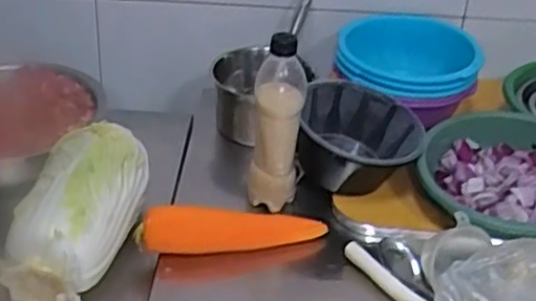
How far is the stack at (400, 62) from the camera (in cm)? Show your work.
Opposite edges: (334, 53), (484, 61)
Actual size ≈ 22.1 cm
Size in pixels = √((484 − 334)² + (61 − 53)²) = 150 px
Focal length ≈ 680 px
Distance from the camera = focal length × actual size ÷ size in pixels = 680 × 22.1 ÷ 150 = 100.2 cm
